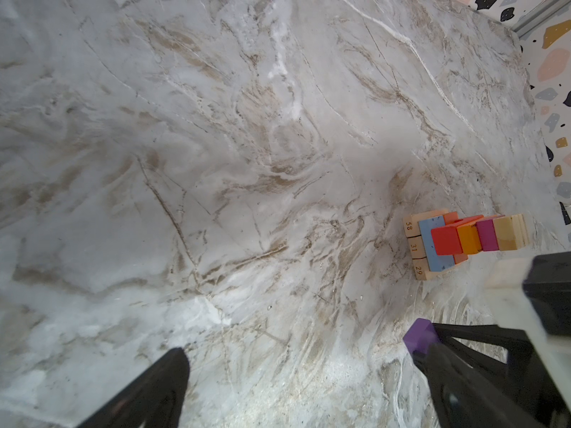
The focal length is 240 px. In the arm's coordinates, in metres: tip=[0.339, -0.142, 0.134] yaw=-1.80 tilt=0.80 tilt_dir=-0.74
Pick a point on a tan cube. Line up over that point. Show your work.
Tan cube: pixel (416, 244)
Going straight down, the gripper lands at: (240, 318)
Gap right in the picture: about 0.207 m
Gap up in the picture: about 0.068 m
Picture right, in the arm's axes = (cos(yaw), sin(yaw)) = (cos(-1.80), sin(-1.80)) = (-0.227, -0.974)
Picture up, in the arm's axes = (-sin(yaw), cos(yaw)) = (0.974, -0.227)
Move = gap right * picture right + gap up * picture up = 0.207 * (-0.227, -0.974) + 0.068 * (0.974, -0.227) = (0.019, -0.217) m
Goal = tip + move = (0.339, -0.142) + (0.019, -0.217) = (0.358, -0.359) m
Distance to move = sqrt(0.019^2 + (-0.217)^2) = 0.218 m
Lined up to begin with (within 0.02 m)? 0.218 >= 0.02, so no
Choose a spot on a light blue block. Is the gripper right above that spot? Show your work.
Light blue block: pixel (439, 262)
Going straight down, the gripper lands at: (240, 318)
Gap right in the picture: about 0.222 m
Gap up in the picture: about 0.047 m
Picture right, in the arm's axes = (cos(yaw), sin(yaw)) = (cos(-1.80), sin(-1.80)) = (-0.227, -0.974)
Picture up, in the arm's axes = (-sin(yaw), cos(yaw)) = (0.974, -0.227)
Move = gap right * picture right + gap up * picture up = 0.222 * (-0.227, -0.974) + 0.047 * (0.974, -0.227) = (-0.005, -0.227) m
Goal = tip + move = (0.339, -0.142) + (-0.005, -0.227) = (0.334, -0.369) m
Distance to move = sqrt((-0.005)^2 + (-0.227)^2) = 0.227 m
Lined up (within 0.02 m)? 0.227 >= 0.02, so no
